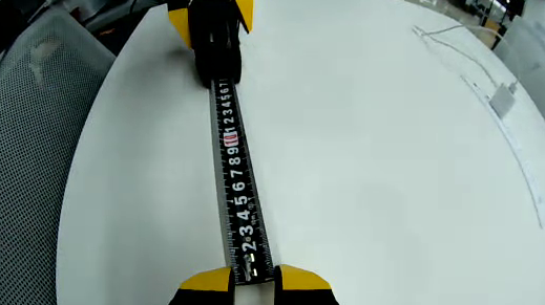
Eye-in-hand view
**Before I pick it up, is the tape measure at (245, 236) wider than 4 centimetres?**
No.

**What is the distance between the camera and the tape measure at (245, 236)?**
127 millimetres.

